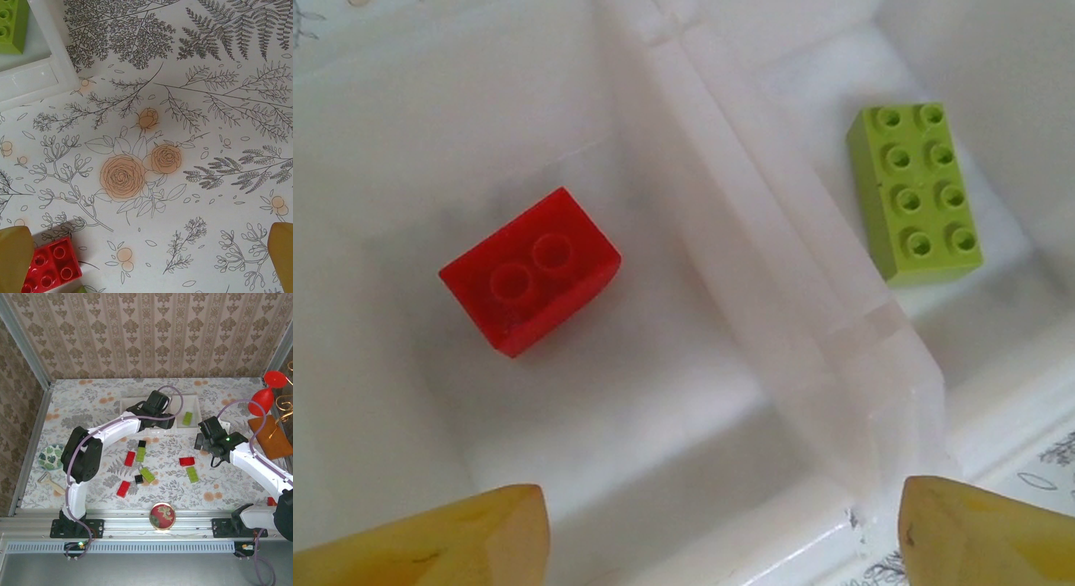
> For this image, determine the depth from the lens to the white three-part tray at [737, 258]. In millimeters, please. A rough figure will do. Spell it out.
One hundred forty-six millimetres
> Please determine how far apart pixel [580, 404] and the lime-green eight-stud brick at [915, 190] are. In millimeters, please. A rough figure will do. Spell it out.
One hundred thirty-five millimetres
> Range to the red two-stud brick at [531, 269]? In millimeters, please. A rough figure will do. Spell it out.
One hundred eighty millimetres
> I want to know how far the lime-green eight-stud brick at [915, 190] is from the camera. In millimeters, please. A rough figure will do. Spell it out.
One hundred ninety-one millimetres
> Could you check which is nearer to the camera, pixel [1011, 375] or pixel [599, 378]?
Pixel [1011, 375]
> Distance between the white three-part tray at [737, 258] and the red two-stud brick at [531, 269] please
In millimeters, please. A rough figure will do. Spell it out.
Seventy millimetres
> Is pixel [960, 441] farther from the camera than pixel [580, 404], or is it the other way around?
Pixel [580, 404]
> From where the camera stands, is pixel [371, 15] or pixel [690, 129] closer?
Pixel [690, 129]
